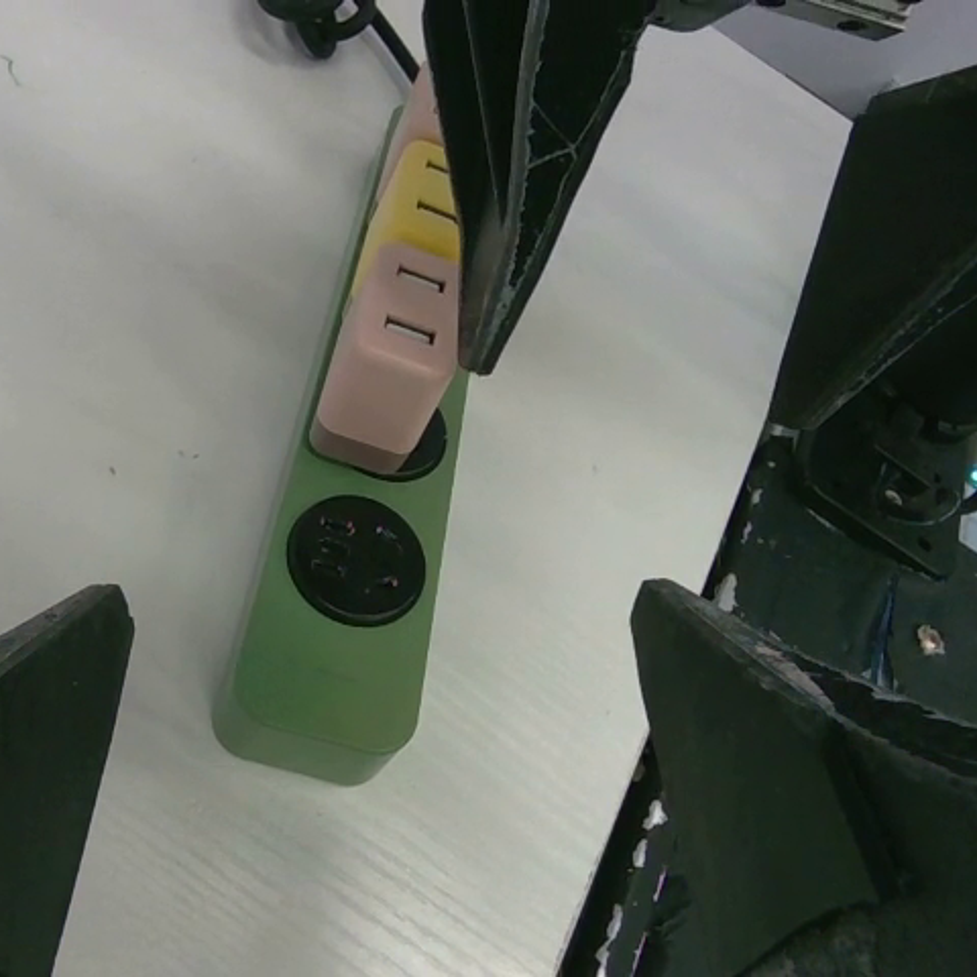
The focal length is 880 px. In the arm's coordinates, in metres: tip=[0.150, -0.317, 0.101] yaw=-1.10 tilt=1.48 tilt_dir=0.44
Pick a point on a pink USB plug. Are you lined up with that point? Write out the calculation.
Pink USB plug: pixel (393, 357)
Going straight down, the gripper lands at: (298, 725)
Gap right in the image ≈ 0.008 m
Gap up in the image ≈ 0.070 m
Image right, in the arm's axes = (cos(yaw), sin(yaw)) = (cos(-1.10), sin(-1.10)) = (0.454, -0.891)
Image up, in the arm's axes = (-sin(yaw), cos(yaw)) = (0.891, 0.454)
Move = gap right * image right + gap up * image up = 0.008 * (0.454, -0.891) + 0.070 * (0.891, 0.454) = (0.066, 0.025) m
New position = tip + move = (0.150, -0.317) + (0.066, 0.025) = (0.216, -0.292) m
Length of the move = sqrt(0.066^2 + 0.025^2) = 0.071 m
Lined up (within 0.02 m)? 0.071 >= 0.02, so no
